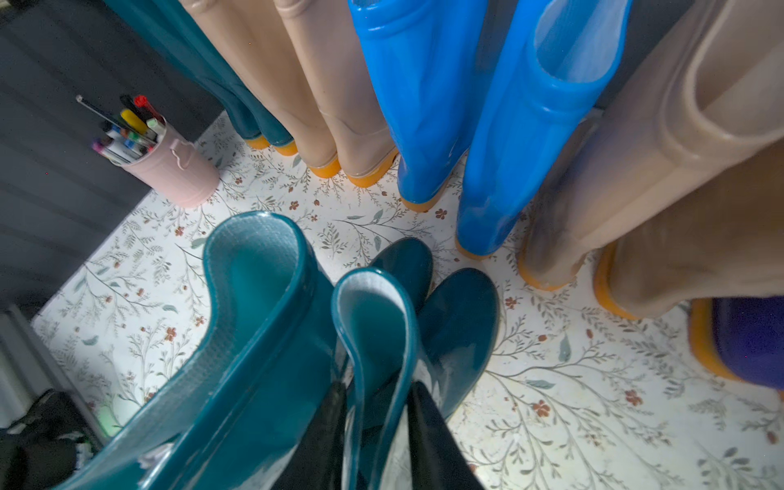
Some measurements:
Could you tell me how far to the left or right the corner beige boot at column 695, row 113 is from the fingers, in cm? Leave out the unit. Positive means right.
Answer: 11.9
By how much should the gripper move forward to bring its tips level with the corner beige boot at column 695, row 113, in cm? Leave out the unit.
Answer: 5.2
